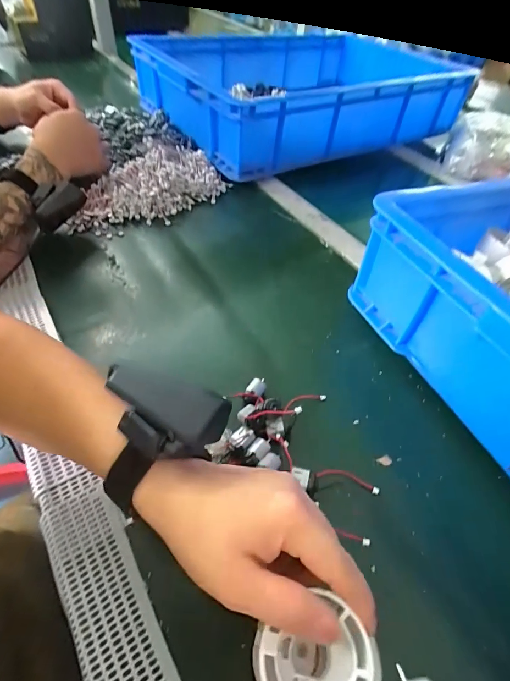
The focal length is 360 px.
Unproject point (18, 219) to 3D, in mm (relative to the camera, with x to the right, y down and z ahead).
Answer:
(-283, -145, 434)

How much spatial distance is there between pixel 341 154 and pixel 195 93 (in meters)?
0.264

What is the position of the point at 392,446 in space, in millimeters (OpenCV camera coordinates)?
(126, 97, 332)

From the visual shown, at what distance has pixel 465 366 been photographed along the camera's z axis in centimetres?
30.6

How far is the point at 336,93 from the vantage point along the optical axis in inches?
21.59

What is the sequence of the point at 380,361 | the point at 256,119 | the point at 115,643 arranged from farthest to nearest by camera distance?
the point at 256,119, the point at 380,361, the point at 115,643

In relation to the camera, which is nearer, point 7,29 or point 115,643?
point 115,643

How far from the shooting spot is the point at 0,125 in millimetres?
639

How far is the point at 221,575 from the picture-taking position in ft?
0.575

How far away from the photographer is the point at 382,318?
387mm

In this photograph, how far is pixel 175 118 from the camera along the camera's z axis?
719 millimetres

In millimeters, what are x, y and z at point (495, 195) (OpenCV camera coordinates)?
(248, -150, 373)

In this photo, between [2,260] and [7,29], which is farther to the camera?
[7,29]

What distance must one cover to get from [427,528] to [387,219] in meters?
0.262

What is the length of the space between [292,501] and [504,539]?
21.5 cm

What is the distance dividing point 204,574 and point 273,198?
536 mm

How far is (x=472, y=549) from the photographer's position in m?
0.284

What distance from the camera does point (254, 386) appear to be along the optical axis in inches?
13.73

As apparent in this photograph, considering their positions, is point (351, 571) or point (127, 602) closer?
point (351, 571)

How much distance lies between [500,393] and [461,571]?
0.460ft

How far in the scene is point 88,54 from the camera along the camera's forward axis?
1057mm

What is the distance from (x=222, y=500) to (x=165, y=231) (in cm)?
44.8

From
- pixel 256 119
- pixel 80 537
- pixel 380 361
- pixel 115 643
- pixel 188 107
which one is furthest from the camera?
pixel 188 107
